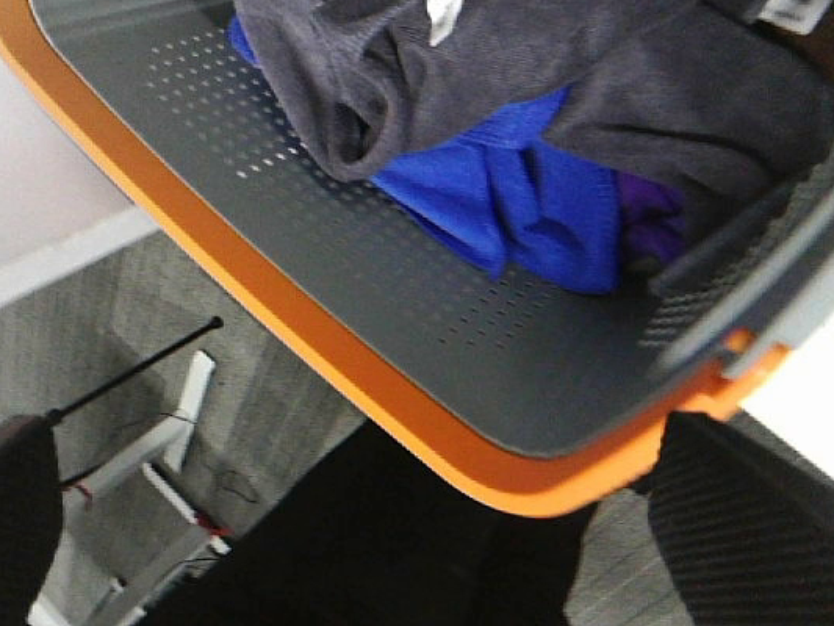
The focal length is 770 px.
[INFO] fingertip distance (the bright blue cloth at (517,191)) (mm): 300
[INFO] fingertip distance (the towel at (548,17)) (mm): 242
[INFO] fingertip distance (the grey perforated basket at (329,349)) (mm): 220
